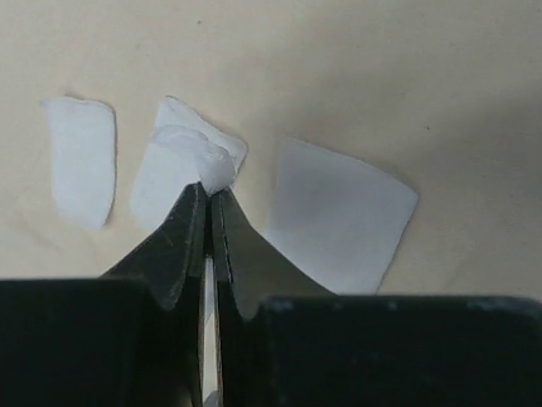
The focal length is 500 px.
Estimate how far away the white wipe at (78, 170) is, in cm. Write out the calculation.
Physical size ≈ 7.0 cm
Opposite edges: (77, 99), (80, 223)
Apparent size = sqrt((80 - 77)^2 + (223 - 99)^2) = 124 px
Depth = focal length * physical size / apparent size = 500 * 7.0 / 124 = 28.2 cm
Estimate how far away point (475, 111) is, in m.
0.14
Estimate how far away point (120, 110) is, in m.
0.24
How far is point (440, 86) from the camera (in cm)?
14.8
